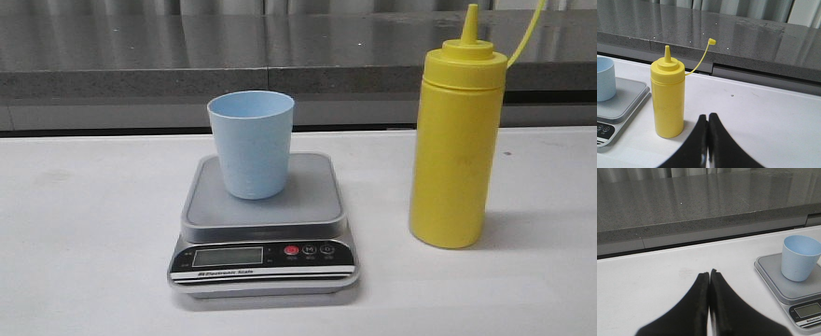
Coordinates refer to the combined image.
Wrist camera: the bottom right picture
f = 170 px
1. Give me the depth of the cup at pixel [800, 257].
about 0.338 meters
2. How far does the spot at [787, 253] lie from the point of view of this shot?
about 0.355 meters
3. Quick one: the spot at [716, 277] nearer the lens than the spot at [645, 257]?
yes
